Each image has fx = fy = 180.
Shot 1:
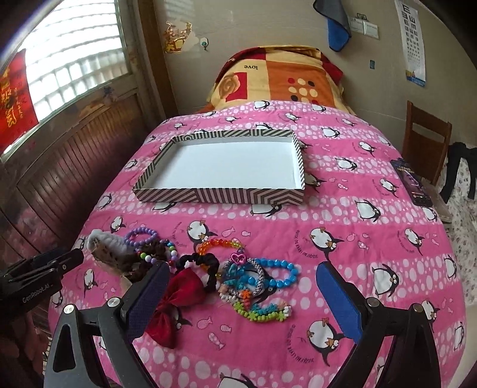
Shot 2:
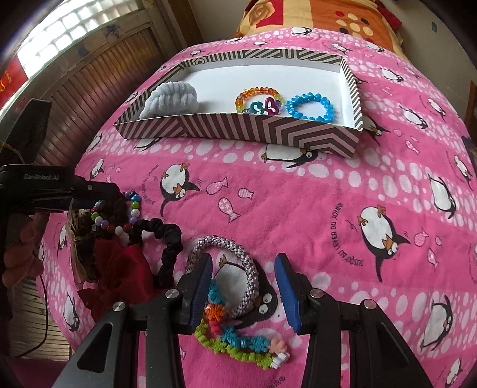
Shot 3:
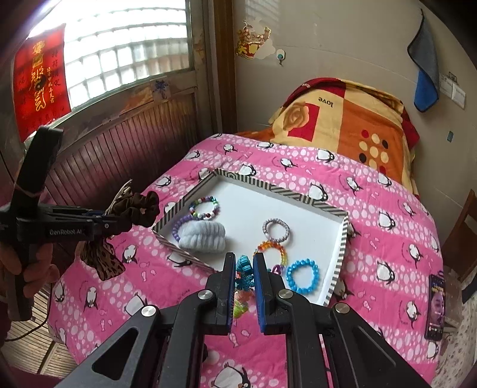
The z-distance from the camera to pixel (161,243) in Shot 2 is 148 mm.
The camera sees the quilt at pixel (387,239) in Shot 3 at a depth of 313 mm.
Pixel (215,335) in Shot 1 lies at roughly 178 mm from the camera.
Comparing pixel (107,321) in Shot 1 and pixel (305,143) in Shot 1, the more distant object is pixel (305,143) in Shot 1.
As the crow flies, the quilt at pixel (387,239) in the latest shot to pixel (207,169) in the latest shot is 490 mm.
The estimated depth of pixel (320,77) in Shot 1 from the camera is 539 mm.
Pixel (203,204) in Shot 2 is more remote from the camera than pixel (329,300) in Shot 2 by 86 mm.
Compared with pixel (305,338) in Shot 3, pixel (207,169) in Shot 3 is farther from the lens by 440 mm.
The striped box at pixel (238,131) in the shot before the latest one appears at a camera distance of 166 mm.
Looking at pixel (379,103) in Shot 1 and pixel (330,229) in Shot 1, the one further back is pixel (379,103) in Shot 1.
